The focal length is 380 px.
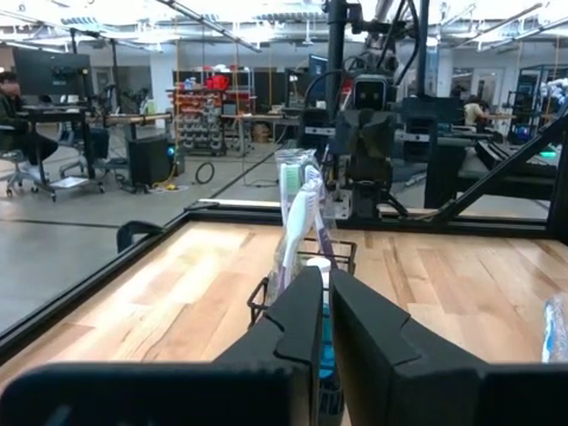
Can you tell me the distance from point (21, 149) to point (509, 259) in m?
4.123

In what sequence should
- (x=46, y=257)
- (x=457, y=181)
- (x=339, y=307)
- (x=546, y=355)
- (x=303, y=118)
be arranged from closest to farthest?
(x=339, y=307), (x=546, y=355), (x=303, y=118), (x=457, y=181), (x=46, y=257)

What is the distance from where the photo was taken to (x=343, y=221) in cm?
79.7

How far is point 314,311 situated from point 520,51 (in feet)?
16.135

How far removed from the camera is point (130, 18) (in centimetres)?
442.2

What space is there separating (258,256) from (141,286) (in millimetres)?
197

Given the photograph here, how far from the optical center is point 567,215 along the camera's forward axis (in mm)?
717

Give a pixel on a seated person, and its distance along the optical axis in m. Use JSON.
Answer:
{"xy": [15, 109], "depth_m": 3.499}

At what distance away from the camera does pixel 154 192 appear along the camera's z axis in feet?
12.920

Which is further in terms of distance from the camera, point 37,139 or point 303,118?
point 37,139

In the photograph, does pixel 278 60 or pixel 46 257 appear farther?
pixel 278 60

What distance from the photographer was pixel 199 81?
458.6 centimetres

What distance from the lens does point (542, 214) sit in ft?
2.607

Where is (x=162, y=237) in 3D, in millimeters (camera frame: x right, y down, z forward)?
(-225, 45, 713)

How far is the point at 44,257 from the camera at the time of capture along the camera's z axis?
8.127ft

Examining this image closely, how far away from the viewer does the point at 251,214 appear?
2.721 feet

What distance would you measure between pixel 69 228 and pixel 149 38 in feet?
8.759

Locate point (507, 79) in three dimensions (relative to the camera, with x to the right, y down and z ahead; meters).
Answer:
(2.381, -1.421, 4.040)
